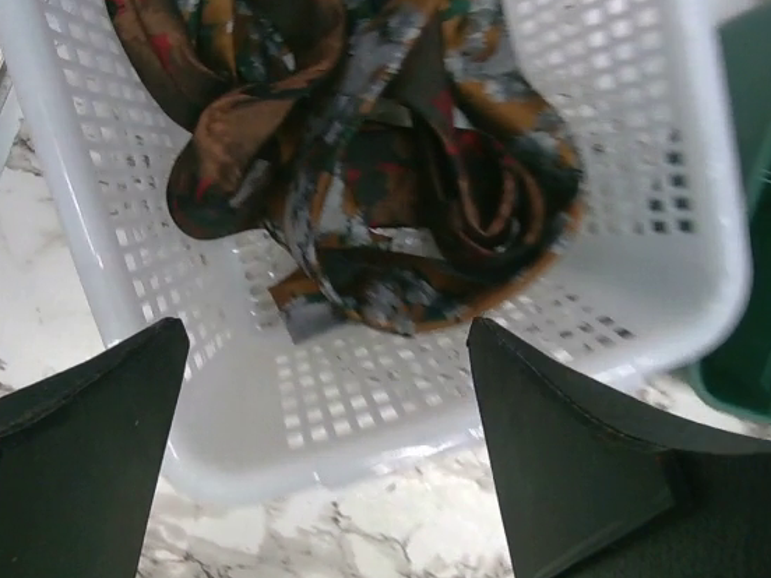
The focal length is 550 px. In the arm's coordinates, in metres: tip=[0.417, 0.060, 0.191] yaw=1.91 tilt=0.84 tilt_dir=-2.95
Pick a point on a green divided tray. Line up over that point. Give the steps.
Green divided tray: pixel (746, 377)
Going straight down, the gripper lands at: (298, 287)
Error right in the picture ~ 0.238 m
Error up in the picture ~ -0.050 m
Picture right, in the arm's axes = (cos(yaw), sin(yaw)) = (cos(1.91), sin(1.91)) = (-0.333, 0.943)
Picture up, in the arm's axes = (-sin(yaw), cos(yaw)) = (-0.943, -0.333)
Move = error right * picture right + error up * picture up = 0.238 * (-0.333, 0.943) + (-0.050) * (-0.943, -0.333) = (-0.032, 0.241) m
Goal = tip + move = (0.417, 0.060) + (-0.032, 0.241) = (0.385, 0.301) m
Length of the move = sqrt((-0.032)**2 + 0.241**2) = 0.243 m
Lined up to begin with (within 0.02 m)? 0.243 >= 0.02, so no
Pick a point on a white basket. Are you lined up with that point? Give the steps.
White basket: pixel (278, 416)
Going straight down, the gripper lands at: (298, 287)
Error right in the picture ~ -0.012 m
Error up in the picture ~ -0.053 m
Picture right, in the arm's axes = (cos(yaw), sin(yaw)) = (cos(1.91), sin(1.91)) = (-0.333, 0.943)
Picture up, in the arm's axes = (-sin(yaw), cos(yaw)) = (-0.943, -0.333)
Move = error right * picture right + error up * picture up = -0.012 * (-0.333, 0.943) + (-0.053) * (-0.943, -0.333) = (0.054, 0.006) m
Goal = tip + move = (0.417, 0.060) + (0.054, 0.006) = (0.471, 0.066) m
Length of the move = sqrt(0.054**2 + 0.006**2) = 0.054 m
Lined up (within 0.02 m)? 0.054 >= 0.02, so no
